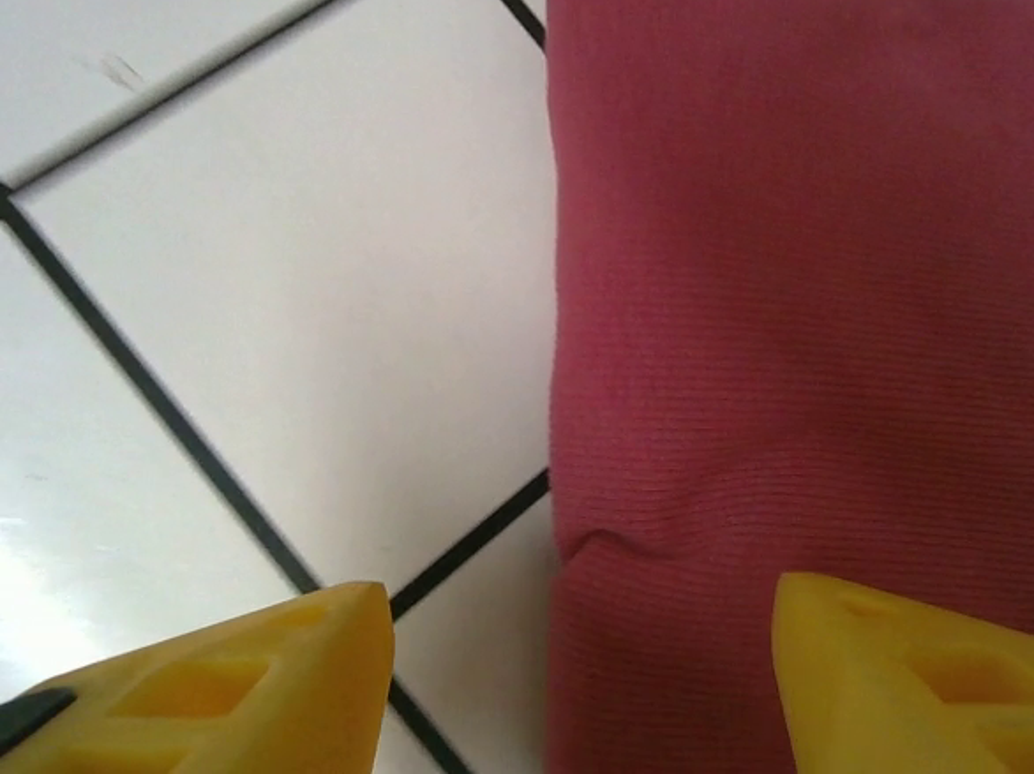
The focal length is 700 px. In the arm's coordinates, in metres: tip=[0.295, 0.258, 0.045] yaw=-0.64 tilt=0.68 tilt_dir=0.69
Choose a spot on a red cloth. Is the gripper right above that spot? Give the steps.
Red cloth: at (844, 245)
Spot straight below the gripper: (551, 591)
Gap right in the image ~ 0.057 m
Gap up in the image ~ 0.062 m
Image right, in the arm's axes = (cos(yaw), sin(yaw)) = (cos(-0.64), sin(-0.64)) = (0.802, -0.597)
Image up, in the arm's axes = (-sin(yaw), cos(yaw)) = (0.597, 0.802)
Move = gap right * image right + gap up * image up = 0.057 * (0.802, -0.597) + 0.062 * (0.597, 0.802) = (0.083, 0.016) m
Goal = tip + move = (0.295, 0.258) + (0.083, 0.016) = (0.378, 0.274) m
Length of the move = sqrt(0.083**2 + 0.016**2) = 0.085 m
Lined up (within 0.02 m)? 0.085 >= 0.02, so no
